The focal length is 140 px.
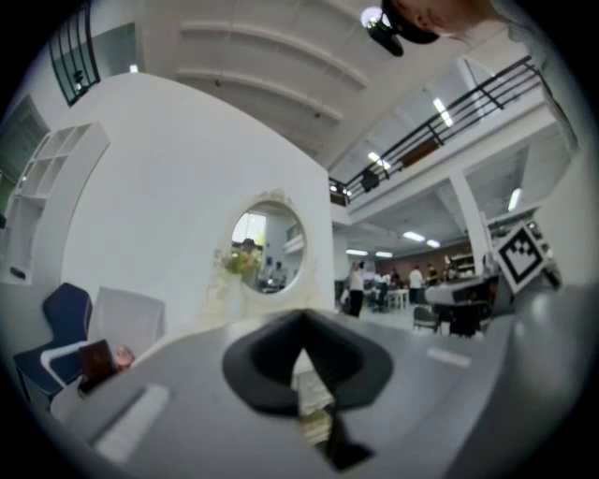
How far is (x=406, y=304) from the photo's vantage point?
422.0 cm

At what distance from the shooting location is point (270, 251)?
2.671 ft

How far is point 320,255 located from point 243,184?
2.220ft

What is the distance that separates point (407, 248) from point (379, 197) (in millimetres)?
5166

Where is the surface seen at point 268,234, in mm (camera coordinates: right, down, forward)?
(-190, -35, 832)

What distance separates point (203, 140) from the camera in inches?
29.43

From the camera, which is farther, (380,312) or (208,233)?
(380,312)

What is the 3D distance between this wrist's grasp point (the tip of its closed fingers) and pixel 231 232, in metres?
0.719

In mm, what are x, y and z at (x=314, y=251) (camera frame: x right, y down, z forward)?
(93, 72, 915)

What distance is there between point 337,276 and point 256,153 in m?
3.936

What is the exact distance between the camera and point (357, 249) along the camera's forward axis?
5473 mm

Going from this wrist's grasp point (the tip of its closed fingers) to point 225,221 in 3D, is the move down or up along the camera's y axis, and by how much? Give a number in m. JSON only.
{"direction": "up", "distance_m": 0.157}

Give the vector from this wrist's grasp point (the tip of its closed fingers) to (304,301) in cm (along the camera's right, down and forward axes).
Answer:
(2.1, 31.4, 68.9)

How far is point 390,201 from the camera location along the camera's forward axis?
230.8 cm

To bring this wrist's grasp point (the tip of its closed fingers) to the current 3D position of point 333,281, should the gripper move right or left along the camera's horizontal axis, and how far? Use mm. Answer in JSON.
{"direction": "right", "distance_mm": 227}

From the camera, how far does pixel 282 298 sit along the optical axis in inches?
29.38

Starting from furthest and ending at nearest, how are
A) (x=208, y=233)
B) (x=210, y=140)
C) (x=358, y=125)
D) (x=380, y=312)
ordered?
(x=380, y=312) > (x=358, y=125) > (x=210, y=140) > (x=208, y=233)

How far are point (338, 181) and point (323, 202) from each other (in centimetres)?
285.4

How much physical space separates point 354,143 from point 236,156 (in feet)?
13.081

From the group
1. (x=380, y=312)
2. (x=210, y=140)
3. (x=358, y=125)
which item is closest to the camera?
(x=210, y=140)

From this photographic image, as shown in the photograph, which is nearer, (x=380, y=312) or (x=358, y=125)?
(x=358, y=125)

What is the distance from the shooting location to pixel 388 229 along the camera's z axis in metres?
4.066

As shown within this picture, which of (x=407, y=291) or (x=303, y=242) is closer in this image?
(x=303, y=242)

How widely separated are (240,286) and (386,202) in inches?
110.04

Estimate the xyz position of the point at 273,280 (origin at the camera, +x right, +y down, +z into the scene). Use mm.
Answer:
(-148, 229, 780)

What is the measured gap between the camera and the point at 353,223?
3198mm

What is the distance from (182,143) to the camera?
2.226 feet
